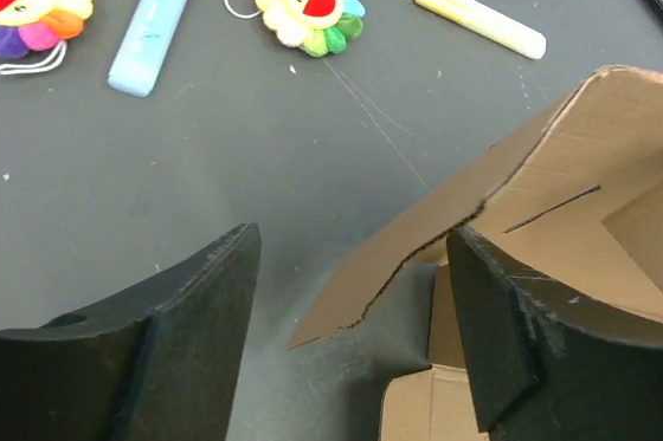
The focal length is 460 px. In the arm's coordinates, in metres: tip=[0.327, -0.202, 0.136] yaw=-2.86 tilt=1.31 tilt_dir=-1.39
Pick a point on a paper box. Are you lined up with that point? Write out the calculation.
Paper box: at (561, 195)
Going straight down, the gripper lands at: (278, 294)
Gap right in the image ≈ 0.085 m
Gap up in the image ≈ 0.023 m
Image right, in the arm's axes = (cos(yaw), sin(yaw)) = (cos(-2.86), sin(-2.86)) = (-0.961, -0.278)
Image up, in the arm's axes = (-sin(yaw), cos(yaw)) = (0.278, -0.961)
Move = gap right × image right + gap up × image up = 0.085 × (-0.961, -0.278) + 0.023 × (0.278, -0.961) = (-0.075, -0.046) m
New position = tip + move = (0.327, -0.202) + (-0.075, -0.046) = (0.252, -0.248) m
Distance to move = √((-0.075)² + (-0.046)²) = 0.088 m
Lined up (within 0.02 m)? 0.088 ≥ 0.02, so no
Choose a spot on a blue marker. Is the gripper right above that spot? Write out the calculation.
Blue marker: at (141, 56)
Going straight down, the gripper lands at: (278, 294)
Gap right in the image ≈ -0.090 m
Gap up in the image ≈ 0.122 m
Image right, in the arm's axes = (cos(yaw), sin(yaw)) = (cos(-2.86), sin(-2.86)) = (-0.961, -0.278)
Image up, in the arm's axes = (-sin(yaw), cos(yaw)) = (0.278, -0.961)
Move = gap right × image right + gap up × image up = -0.090 × (-0.961, -0.278) + 0.122 × (0.278, -0.961) = (0.120, -0.092) m
New position = tip + move = (0.327, -0.202) + (0.120, -0.092) = (0.447, -0.294) m
Distance to move = √(0.120² + (-0.092)²) = 0.151 m
Lined up (within 0.02 m)? 0.151 ≥ 0.02, so no
